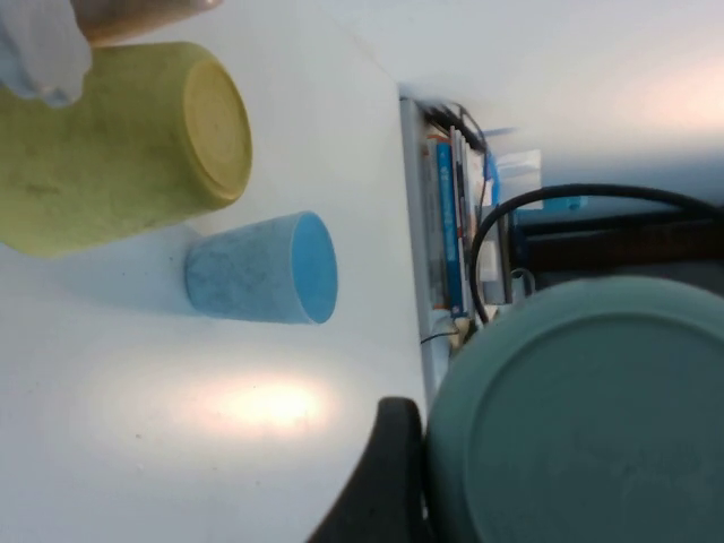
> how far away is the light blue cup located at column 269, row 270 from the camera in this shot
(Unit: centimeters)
43.4 cm
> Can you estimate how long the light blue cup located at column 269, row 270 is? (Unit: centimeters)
10.7 cm
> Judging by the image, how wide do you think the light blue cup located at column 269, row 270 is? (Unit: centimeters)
6.6 cm
